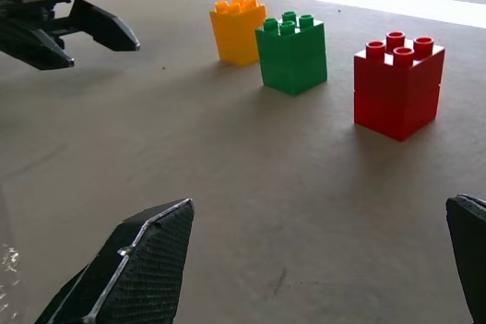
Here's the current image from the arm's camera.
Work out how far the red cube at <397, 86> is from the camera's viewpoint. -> The camera is 167 mm from the red cube at <397, 86>.
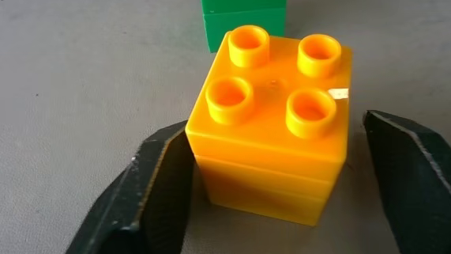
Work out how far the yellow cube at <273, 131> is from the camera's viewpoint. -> The camera is 69 mm from the yellow cube at <273, 131>.
